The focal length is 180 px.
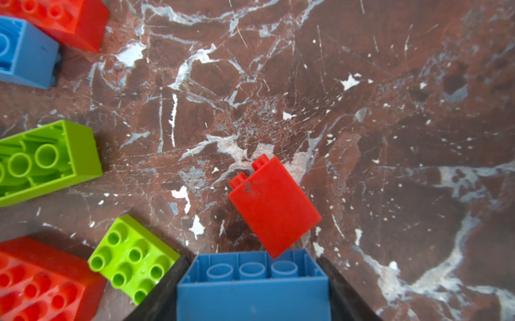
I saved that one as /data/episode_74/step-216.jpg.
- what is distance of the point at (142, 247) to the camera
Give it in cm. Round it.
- 11 cm.
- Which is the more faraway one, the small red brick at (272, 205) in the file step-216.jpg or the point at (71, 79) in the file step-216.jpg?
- The point at (71, 79) in the file step-216.jpg.
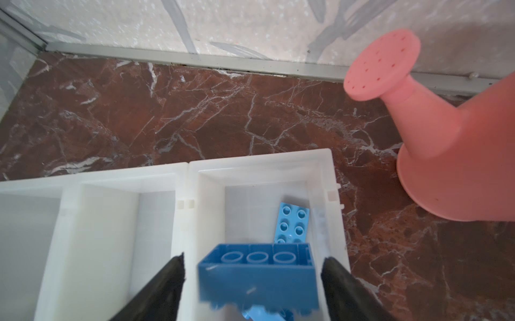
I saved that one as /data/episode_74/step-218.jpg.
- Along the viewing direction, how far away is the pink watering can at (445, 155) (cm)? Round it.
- 14 cm.
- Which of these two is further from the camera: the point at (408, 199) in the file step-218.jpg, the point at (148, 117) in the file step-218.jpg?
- The point at (148, 117) in the file step-218.jpg.
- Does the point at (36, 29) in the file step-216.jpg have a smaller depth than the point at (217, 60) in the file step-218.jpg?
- Yes.
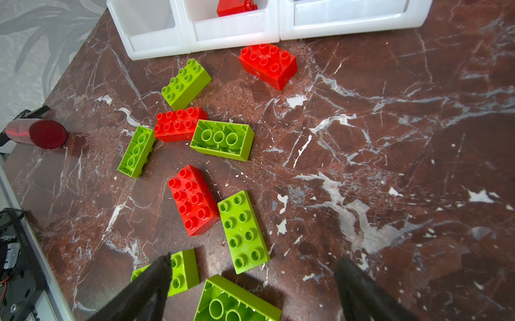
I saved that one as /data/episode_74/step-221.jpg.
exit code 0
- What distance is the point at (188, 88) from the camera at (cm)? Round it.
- 24 cm.
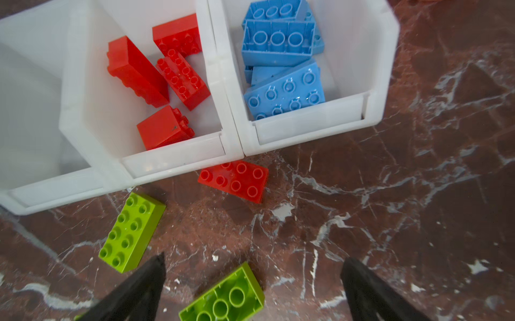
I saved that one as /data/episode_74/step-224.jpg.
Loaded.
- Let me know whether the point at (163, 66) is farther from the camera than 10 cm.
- Yes.
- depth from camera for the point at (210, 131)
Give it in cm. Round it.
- 21 cm.
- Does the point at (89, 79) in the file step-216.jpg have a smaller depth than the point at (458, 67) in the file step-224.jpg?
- Yes.
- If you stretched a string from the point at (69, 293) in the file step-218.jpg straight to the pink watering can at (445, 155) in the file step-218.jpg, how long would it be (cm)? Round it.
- 33 cm.
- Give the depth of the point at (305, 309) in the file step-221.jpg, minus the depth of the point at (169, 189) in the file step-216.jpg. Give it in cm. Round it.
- 2 cm.
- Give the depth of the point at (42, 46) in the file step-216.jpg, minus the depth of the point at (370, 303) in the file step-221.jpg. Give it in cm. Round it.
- 5 cm.
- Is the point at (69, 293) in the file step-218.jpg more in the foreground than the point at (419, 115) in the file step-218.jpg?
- No.
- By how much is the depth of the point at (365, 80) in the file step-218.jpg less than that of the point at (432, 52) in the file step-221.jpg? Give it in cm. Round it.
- 5 cm.
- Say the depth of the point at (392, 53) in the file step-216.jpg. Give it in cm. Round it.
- 13 cm.
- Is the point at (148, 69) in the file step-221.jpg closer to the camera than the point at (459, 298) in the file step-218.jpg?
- No.
